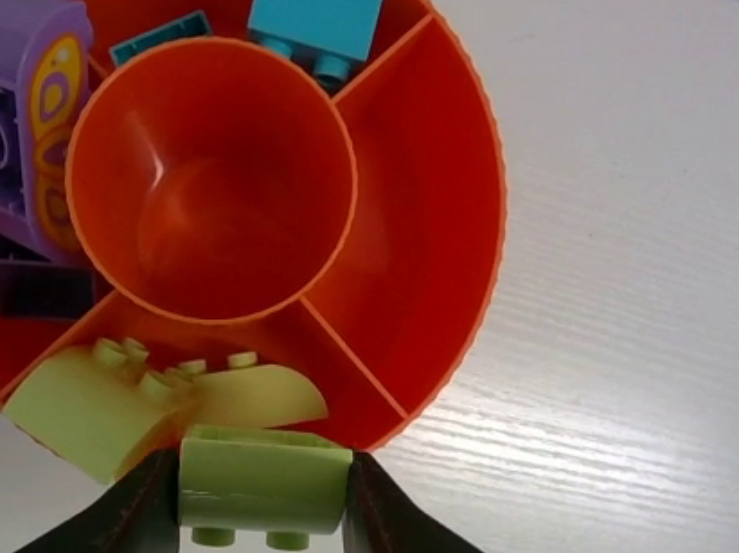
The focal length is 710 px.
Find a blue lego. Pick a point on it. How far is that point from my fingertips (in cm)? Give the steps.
Where the fingertips would meet: at (262, 465), depth ≈ 14.9 cm
Blue lego: at (317, 17), depth ≈ 17.7 cm
Ahead = object depth - fingertip depth = 17.7 - 14.9 = 2.8 cm
Right of the fingertips ≈ 1.2 cm
Down from the fingertips ≈ -11.0 cm
Total distance = √(ahead² + right² + down²) = √(2.8² + 1.2² + (-11.0)²) = 11.4 cm
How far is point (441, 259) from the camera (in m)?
0.211
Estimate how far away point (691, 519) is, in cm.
29.1
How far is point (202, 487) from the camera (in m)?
0.138
